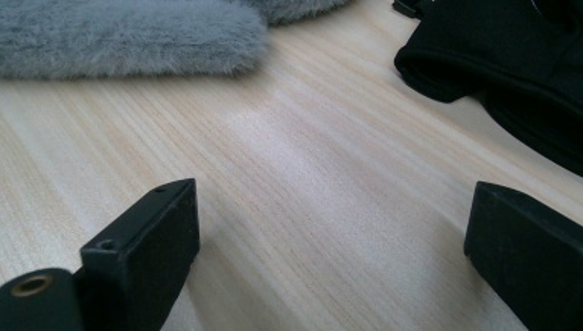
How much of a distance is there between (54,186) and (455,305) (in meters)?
0.136

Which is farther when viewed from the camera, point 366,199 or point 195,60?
point 195,60

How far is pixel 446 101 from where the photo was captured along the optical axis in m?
0.130

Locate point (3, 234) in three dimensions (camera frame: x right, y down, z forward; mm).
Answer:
(-93, 22, 108)

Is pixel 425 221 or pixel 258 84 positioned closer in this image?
pixel 425 221

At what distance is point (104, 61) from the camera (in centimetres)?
13.4

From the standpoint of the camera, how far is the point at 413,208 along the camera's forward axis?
108 mm

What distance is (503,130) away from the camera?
4.82 inches

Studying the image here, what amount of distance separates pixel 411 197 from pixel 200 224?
7.1 centimetres

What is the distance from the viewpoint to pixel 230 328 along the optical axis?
0.302 ft

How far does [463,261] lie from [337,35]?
10.6 cm

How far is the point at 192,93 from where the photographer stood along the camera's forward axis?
13.5cm

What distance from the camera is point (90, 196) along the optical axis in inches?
4.47

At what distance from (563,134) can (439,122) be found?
0.137 feet

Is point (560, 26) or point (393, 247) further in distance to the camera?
point (560, 26)

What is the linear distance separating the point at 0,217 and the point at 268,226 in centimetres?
8.9

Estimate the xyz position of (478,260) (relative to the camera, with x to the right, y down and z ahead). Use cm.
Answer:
(5.1, 2.6, 8.8)

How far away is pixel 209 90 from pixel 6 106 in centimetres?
8.1

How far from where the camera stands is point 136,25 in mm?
130

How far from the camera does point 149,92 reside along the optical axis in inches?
5.34

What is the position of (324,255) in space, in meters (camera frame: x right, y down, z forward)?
(0.010, 0.028, 0.102)
